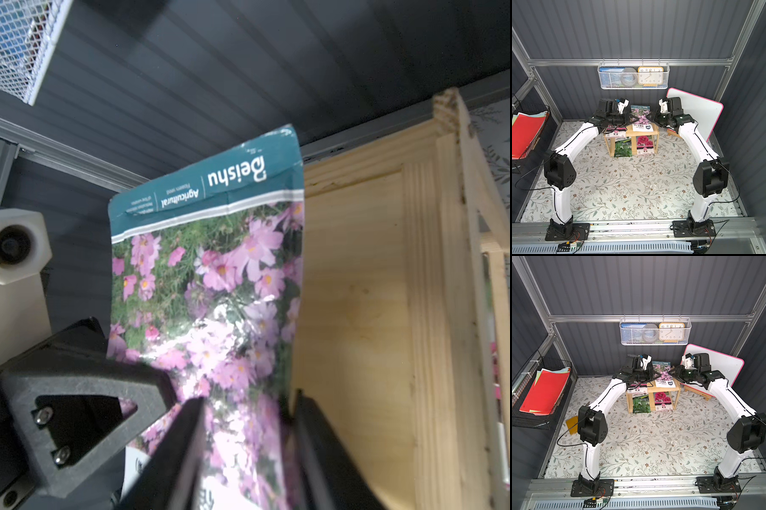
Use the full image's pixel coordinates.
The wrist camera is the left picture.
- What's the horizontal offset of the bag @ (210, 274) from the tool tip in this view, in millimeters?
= 18 left
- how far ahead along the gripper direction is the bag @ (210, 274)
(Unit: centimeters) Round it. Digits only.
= 4
